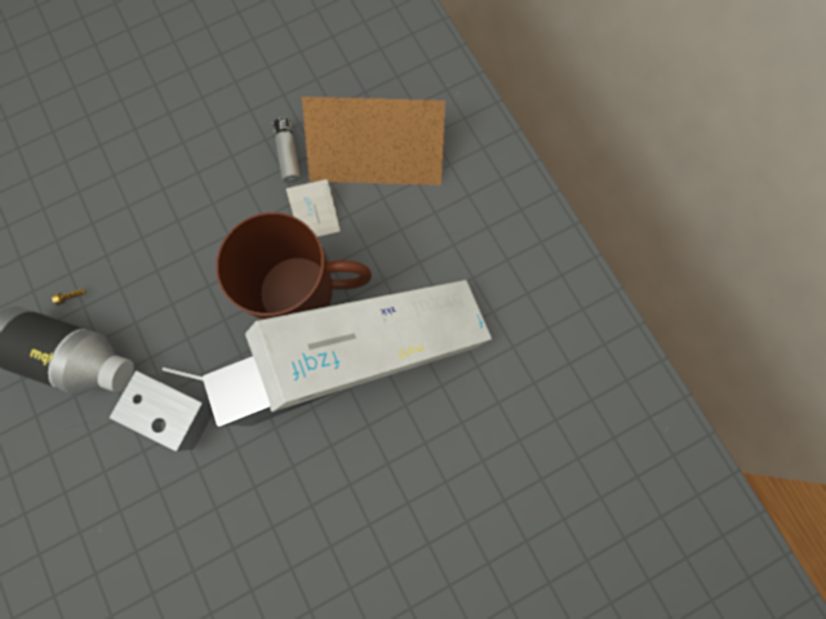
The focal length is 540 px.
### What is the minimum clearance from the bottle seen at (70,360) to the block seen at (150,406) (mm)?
12 mm

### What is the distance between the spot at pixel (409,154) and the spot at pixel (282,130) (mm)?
133 mm

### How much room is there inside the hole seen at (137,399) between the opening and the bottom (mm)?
15 mm

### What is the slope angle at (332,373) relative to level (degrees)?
36 degrees

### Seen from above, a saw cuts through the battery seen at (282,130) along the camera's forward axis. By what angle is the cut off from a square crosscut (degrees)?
78 degrees

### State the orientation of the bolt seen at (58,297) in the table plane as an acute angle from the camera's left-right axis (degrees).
18 degrees

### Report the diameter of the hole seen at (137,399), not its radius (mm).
9 mm

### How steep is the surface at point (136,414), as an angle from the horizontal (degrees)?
0 degrees

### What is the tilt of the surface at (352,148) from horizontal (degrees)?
46 degrees

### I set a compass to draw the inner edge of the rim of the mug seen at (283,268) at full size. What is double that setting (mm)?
84 mm

